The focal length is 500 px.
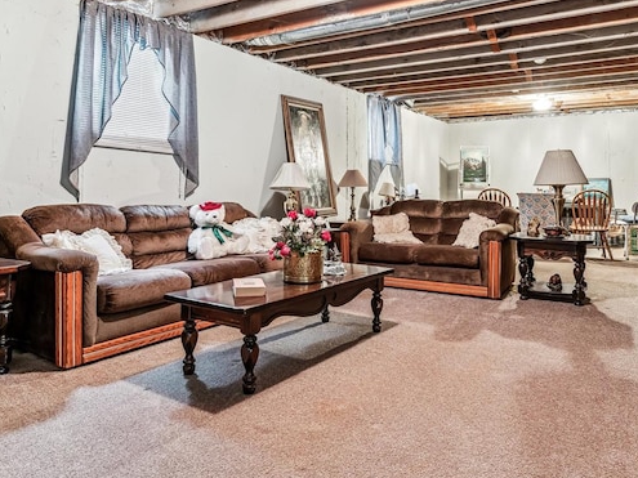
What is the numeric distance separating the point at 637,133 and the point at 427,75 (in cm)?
484

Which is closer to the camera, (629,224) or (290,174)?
(290,174)

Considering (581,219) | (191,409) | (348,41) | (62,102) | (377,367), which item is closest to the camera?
(191,409)

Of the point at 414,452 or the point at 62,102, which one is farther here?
the point at 62,102

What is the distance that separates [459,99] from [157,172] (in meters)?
5.73

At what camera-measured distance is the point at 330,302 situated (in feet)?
10.2

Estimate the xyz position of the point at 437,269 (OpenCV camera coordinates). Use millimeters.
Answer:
(1191, 309, 4953)

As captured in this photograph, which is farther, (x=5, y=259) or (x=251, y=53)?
(x=251, y=53)

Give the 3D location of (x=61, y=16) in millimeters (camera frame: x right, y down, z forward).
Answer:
(-1961, -1703, 3874)

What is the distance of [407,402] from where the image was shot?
94.5 inches

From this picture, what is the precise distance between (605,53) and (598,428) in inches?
192

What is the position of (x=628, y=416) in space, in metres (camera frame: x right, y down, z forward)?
(1.39, 0.80, 2.19)

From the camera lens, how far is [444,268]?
4.92m

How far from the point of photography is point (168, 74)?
4.58 metres

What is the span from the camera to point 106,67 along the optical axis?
13.4 ft

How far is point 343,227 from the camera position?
548cm

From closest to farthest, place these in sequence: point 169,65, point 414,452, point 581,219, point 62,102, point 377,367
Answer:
point 414,452 < point 377,367 < point 62,102 < point 169,65 < point 581,219

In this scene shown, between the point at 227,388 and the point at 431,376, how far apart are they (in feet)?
3.58

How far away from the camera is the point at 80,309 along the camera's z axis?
3.00 m

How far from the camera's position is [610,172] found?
9108mm

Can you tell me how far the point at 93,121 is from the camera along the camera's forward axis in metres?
3.97

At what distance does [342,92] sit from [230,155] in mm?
2543

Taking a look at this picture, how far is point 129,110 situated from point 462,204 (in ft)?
11.6
